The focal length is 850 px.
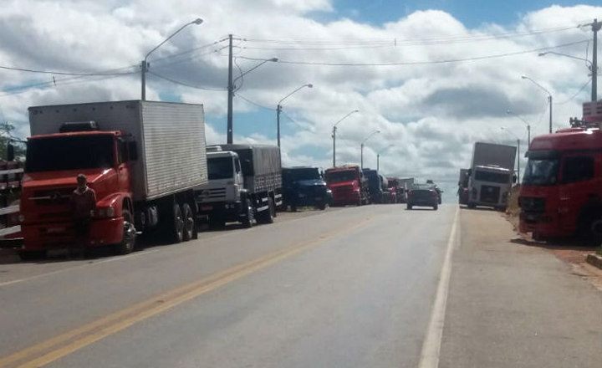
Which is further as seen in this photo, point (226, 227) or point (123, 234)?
point (226, 227)

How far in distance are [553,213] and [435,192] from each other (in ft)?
102

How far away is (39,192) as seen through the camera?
20.1 meters

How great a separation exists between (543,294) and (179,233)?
43.9 ft

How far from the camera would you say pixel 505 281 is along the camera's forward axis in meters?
15.8

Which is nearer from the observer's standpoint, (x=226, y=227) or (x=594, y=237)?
(x=594, y=237)

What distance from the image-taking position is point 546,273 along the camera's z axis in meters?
17.4

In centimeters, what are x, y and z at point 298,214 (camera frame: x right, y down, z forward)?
(-12, 169, 4700)

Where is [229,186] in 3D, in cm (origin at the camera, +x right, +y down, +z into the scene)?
(-265, 8, 3156)

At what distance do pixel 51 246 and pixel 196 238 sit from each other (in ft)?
23.6

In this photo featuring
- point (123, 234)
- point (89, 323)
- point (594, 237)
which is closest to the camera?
point (89, 323)

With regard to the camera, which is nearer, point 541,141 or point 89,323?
point 89,323

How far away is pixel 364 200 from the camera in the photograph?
6888 centimetres

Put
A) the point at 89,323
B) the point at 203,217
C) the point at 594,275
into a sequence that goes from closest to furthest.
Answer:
the point at 89,323
the point at 594,275
the point at 203,217

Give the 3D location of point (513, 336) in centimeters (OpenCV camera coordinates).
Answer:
(254, 182, 1015)

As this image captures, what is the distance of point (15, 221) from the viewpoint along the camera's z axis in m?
24.0

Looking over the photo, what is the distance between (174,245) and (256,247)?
3473 mm

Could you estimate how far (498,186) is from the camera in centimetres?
5538

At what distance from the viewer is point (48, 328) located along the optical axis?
404 inches

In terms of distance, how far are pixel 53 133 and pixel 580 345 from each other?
635 inches

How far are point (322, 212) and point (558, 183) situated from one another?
2366 cm

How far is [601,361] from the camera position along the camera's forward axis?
8.92 meters

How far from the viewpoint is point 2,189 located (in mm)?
24125
